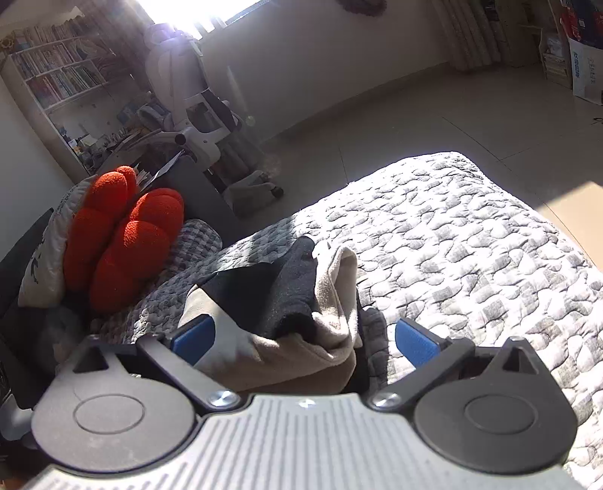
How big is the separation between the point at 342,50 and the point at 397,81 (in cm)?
46.8

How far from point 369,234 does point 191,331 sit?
0.763ft

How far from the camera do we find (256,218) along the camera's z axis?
1447mm

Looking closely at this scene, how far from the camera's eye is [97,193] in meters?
0.510

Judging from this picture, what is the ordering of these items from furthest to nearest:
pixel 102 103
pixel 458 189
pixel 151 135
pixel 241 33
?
pixel 241 33
pixel 102 103
pixel 151 135
pixel 458 189

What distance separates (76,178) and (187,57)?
2.795 feet

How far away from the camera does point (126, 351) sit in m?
0.071

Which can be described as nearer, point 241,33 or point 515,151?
point 515,151

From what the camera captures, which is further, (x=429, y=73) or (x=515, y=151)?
(x=429, y=73)

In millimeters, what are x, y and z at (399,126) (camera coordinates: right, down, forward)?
(524, -683, 1382)

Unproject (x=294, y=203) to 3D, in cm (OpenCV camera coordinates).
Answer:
(-5.0, -22.5, 134.7)

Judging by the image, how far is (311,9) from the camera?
4.730ft

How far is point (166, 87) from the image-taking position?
947 millimetres

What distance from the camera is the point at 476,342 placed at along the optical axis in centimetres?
16.1

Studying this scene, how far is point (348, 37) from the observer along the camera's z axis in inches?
61.90

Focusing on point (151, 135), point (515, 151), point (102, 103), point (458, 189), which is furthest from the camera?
point (102, 103)

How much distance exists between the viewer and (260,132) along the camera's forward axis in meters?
2.114

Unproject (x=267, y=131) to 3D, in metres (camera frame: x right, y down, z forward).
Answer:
(-0.295, -0.952, 2.105)

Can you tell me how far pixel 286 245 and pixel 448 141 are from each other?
1.077 m

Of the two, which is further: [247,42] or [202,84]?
[247,42]

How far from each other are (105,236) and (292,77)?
72.01 inches

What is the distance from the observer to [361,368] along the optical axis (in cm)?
19.3

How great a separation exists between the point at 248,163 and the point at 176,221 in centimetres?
148.5
